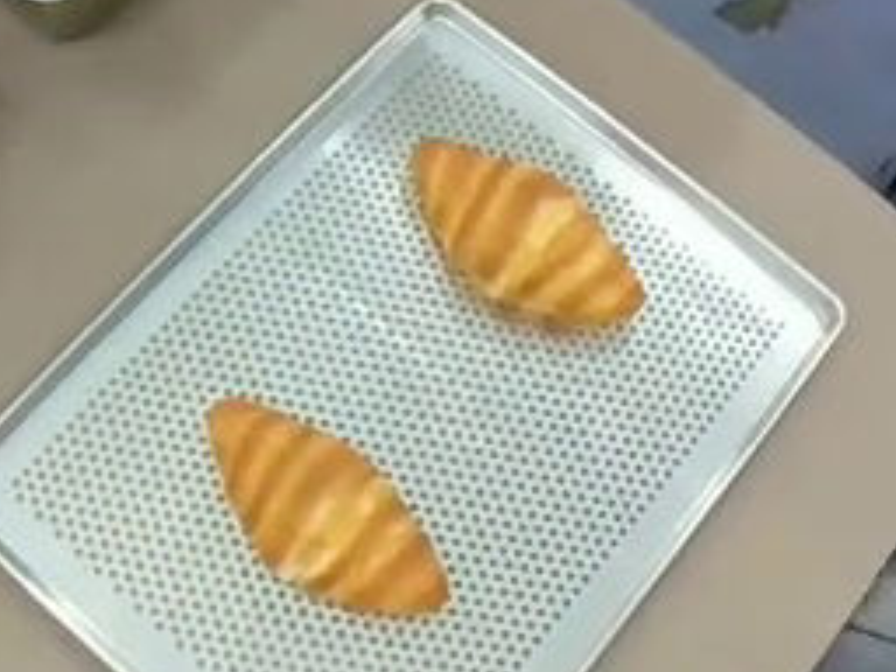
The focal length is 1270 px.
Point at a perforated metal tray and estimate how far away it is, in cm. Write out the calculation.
Pixel: (554, 463)
Edges: (180, 243), (626, 615)
Size in the image = √((626 − 180)² + (615 − 243)²) = 581 px
Actual size ≈ 30.7 cm
Depth = focal length × actual size / size in the image = 1270 × 30.7 / 581 = 67.1 cm
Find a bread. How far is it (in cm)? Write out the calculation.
Pixel: (330, 519)
Edges: (246, 401), (388, 613)
Size in the image = √((388 − 246)² + (613 − 401)²) = 255 px
Actual size ≈ 12.5 cm
Depth = focal length × actual size / size in the image = 1270 × 12.5 / 255 = 62.3 cm
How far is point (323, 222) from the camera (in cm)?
69.0
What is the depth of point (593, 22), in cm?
74.4
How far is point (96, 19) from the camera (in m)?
0.714
